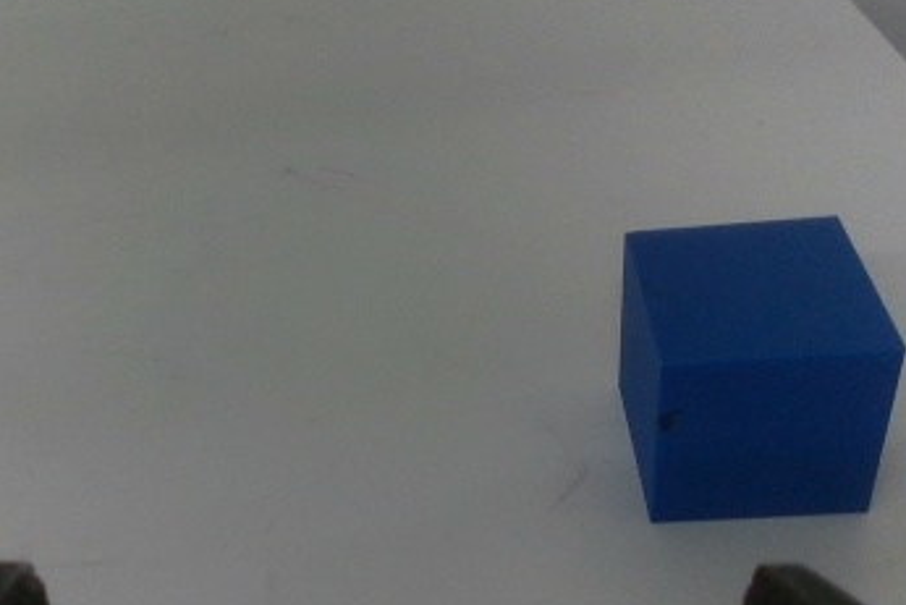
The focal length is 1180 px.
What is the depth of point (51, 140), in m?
0.473
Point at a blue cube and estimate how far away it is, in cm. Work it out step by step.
Pixel: (760, 357)
Endpoints: (755, 223), (769, 514)
Span in pixels = √((769 - 755)² + (514 - 223)²) = 291 px
Physical span ≈ 6.9 cm
Distance = focal length × physical span / span in pixels = 1180 × 6.9 / 291 = 28.0 cm
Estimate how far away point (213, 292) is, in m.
0.382
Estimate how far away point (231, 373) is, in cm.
34.9
